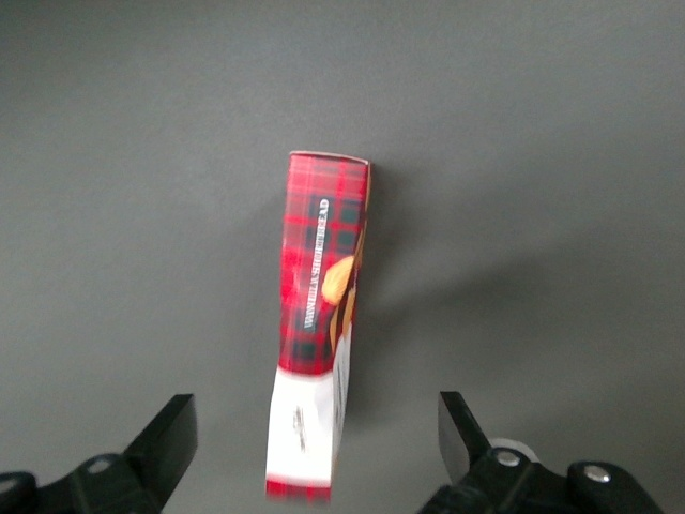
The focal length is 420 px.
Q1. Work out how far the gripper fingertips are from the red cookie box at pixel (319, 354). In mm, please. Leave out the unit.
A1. 66

